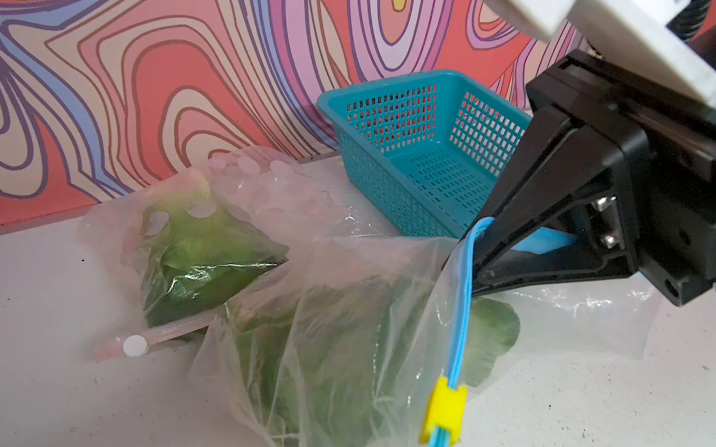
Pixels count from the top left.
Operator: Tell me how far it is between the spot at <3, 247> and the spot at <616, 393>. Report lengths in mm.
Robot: Estimated: 651 mm.
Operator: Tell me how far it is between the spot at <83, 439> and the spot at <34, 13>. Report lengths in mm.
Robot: Estimated: 361 mm.
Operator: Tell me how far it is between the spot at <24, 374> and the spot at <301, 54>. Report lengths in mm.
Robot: Estimated: 437 mm.
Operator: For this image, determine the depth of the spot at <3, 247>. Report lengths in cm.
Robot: That's 46.7 cm.
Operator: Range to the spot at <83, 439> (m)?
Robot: I'd say 0.327 m.
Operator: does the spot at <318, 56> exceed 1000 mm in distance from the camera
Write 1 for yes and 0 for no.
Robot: 0
